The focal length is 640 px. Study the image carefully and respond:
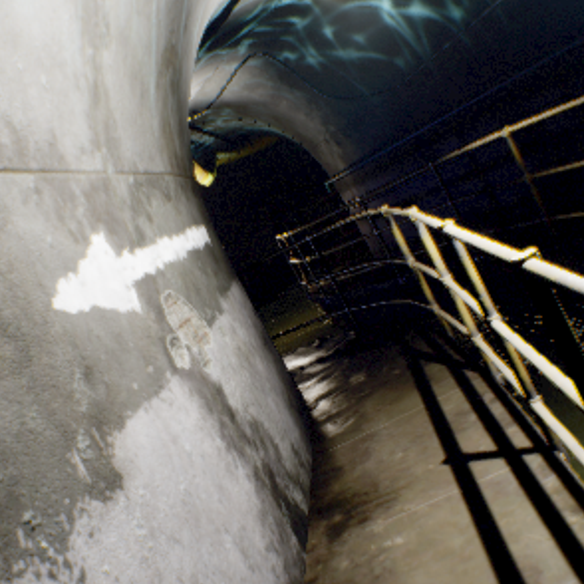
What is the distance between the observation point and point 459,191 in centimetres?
949

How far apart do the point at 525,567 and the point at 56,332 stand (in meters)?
1.99

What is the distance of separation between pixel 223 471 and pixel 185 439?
1.09 ft

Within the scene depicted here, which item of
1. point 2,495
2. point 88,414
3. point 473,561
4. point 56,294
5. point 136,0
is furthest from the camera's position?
point 136,0

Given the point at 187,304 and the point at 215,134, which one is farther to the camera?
the point at 215,134

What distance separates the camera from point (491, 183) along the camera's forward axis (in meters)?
9.04

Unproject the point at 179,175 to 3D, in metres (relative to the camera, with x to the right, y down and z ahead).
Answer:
(-0.84, -0.83, 4.71)

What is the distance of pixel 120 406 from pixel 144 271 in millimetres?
1027

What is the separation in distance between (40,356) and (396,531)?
2087 millimetres

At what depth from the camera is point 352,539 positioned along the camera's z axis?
129 inches

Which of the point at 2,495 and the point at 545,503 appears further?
the point at 545,503

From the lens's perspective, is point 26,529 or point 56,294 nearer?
point 26,529

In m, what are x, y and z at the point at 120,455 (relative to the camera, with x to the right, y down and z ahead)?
(-0.58, 0.55, 2.05)

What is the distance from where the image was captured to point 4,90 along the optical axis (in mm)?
2205

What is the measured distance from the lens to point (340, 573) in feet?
10.0

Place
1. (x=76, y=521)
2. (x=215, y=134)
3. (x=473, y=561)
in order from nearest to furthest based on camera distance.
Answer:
(x=76, y=521) < (x=473, y=561) < (x=215, y=134)

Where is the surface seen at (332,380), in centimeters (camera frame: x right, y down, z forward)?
(37, 88, 614)

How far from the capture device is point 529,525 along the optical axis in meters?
2.72

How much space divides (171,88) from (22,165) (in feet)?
9.11

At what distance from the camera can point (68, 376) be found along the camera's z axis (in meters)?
1.97

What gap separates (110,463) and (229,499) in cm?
93

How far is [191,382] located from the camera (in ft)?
9.91

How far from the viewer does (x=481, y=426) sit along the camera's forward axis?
3.77 meters
